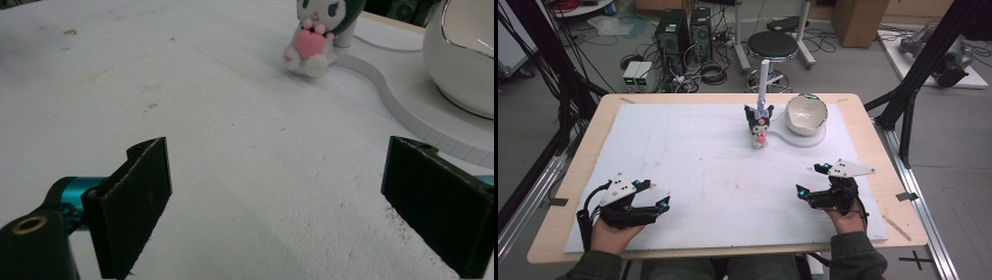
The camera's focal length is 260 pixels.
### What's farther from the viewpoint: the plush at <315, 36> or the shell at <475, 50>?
plush

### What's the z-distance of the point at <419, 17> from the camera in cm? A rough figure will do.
141

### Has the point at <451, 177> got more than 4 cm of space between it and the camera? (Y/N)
Y.

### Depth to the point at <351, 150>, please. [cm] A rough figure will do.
21

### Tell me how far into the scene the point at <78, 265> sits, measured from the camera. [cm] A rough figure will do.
15

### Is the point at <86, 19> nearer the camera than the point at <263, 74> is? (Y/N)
N.

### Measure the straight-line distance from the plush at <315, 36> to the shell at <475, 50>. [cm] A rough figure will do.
12

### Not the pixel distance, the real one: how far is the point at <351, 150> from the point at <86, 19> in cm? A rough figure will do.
44

